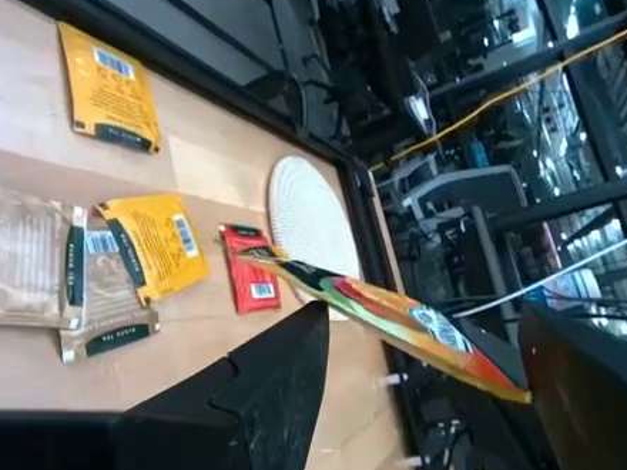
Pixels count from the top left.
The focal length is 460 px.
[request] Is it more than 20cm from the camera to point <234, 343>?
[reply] Yes.
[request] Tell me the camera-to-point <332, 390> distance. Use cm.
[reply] 46.7
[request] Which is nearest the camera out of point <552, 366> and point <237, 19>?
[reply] point <552, 366>
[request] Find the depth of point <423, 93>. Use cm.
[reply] 211.2
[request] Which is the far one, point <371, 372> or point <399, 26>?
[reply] point <399, 26>
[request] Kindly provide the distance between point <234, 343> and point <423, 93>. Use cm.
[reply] 199.2
